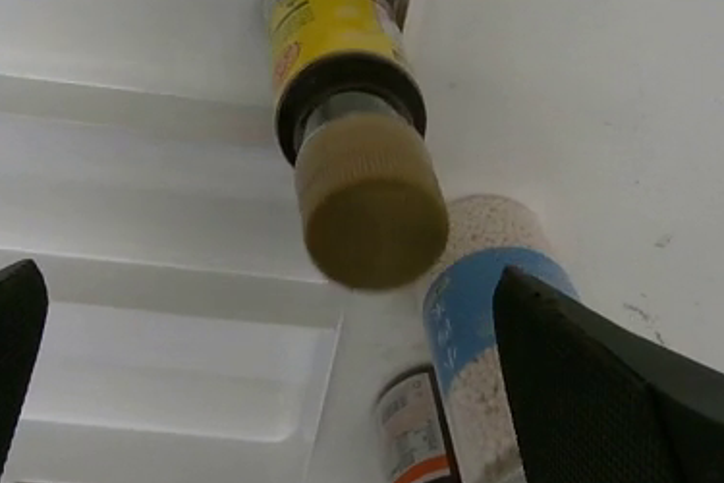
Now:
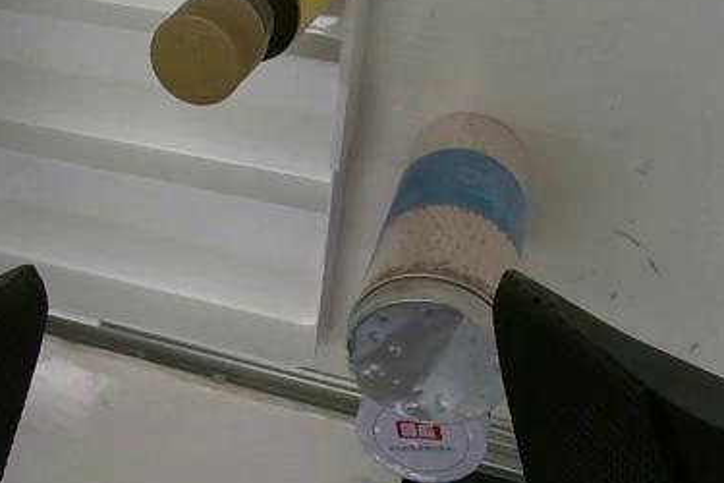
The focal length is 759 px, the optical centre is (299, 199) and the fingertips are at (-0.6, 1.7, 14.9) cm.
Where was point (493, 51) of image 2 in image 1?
[517, 126]
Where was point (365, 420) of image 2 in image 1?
out of view
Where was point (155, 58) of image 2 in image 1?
[315, 235]
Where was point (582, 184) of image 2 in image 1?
[597, 261]
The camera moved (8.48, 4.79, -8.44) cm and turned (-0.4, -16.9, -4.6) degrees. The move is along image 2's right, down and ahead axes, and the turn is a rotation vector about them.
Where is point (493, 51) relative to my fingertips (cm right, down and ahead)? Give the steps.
Match in image 1: (517, 126)
Lens distortion: small
Corrected for the turn = (517, 126) rotated by (0.4, 16.9, 4.6) degrees = (797, 140)
Disparity in x = 797 - 493 = 304 px
Pixels from centre = 797 - 299 = 498 px
Depth = (focal length * move right - pixels from centre * move ahead) / disparity = (759 * 8.48 - 498 * (-8.44)) / 304 = (6436.32 - (-4203.12)) / 304 = 10639.44 / 304 = 35.0 cm
Right of the camera = (x - centre x) * depth / focal length = (493 - 299) * 35.0 / 759 = 8.9 cm
Down from the camera = (y - centre y) * depth / focal length = (51 - 199) * 35.0 / 759 = -6.8 cm
Offset = (right, down, depth) - fingertips = (8.9, -6.8, 35.0) - (-0.6, 1.7, 14.9) = (9.5, -8.5, 20.1) cm
Would the fingertips close on that exact spot? no
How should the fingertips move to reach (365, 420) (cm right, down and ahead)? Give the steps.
Match in image 1: out of view, so can't triangulate
Depth by eye ~ 35.7 cm
Right of the camera = (x - centre x) * depth / focal length = (365 - 299) * 35.7 / 759 = 3.1 cm
Down from the camera = (y - centre y) * depth / focal length = (420 - 199) * 35.7 / 759 = 10.4 cm
Offset = (right, down, depth) - fingertips = (3.1, 10.4, 35.7) - (-0.6, 1.7, 14.9) = (3.7, 8.7, 20.8) cm
Would the fingertips close on that exact spot? no
